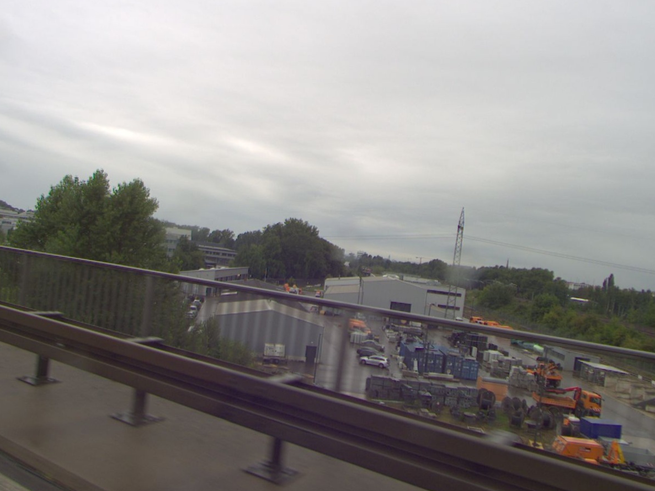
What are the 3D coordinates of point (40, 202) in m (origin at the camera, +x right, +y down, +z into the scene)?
(-19.06, -2.75, 35.68)

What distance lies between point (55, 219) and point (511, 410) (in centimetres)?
4849

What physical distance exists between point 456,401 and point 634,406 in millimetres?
31801

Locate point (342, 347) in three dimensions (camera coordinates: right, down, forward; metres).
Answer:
(0.11, 0.77, 4.25)

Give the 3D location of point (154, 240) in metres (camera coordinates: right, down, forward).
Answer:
(-11.19, -0.27, 34.80)

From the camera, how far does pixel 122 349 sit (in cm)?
3490

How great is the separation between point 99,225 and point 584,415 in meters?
56.5

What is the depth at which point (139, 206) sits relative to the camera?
1392 inches

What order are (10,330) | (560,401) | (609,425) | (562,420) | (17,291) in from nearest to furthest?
1. (10,330)
2. (17,291)
3. (609,425)
4. (562,420)
5. (560,401)

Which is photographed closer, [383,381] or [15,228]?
[15,228]

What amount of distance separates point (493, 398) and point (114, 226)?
48.1m

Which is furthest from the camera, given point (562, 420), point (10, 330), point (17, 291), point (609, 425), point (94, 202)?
point (562, 420)

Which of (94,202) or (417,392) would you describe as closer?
(94,202)

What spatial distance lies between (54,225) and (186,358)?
491 inches

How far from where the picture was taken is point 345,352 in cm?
419

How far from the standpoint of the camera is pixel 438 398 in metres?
62.0

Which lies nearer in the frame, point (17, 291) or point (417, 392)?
point (17, 291)

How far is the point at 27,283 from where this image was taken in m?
6.63

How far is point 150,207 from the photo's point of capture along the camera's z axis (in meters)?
35.5

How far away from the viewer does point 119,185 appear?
114 feet

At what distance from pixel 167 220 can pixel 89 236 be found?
5412mm

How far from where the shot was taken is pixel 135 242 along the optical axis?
115 ft

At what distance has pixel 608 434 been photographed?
5388 centimetres
